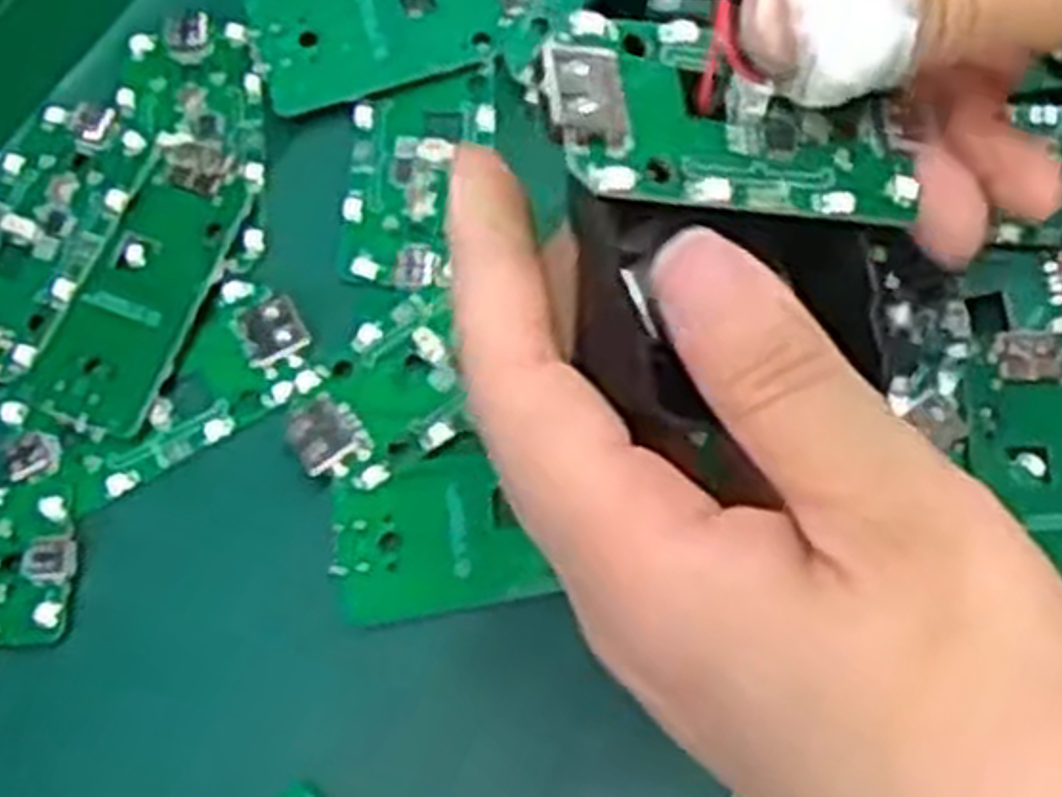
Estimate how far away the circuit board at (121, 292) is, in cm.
31.1
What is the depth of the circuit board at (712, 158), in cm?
22.2
